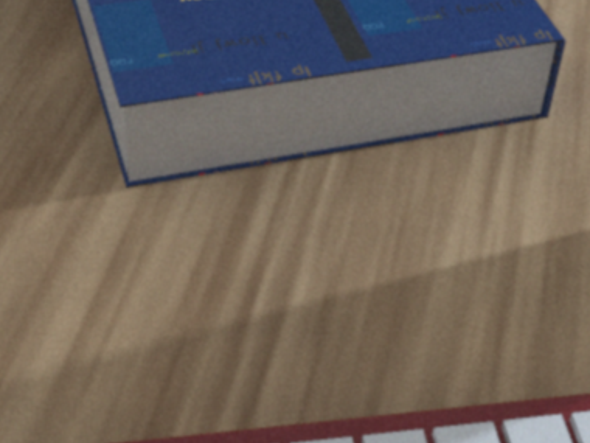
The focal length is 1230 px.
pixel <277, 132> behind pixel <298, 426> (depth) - 88 millimeters
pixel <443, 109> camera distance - 428 millimeters
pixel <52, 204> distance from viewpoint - 401 millimeters
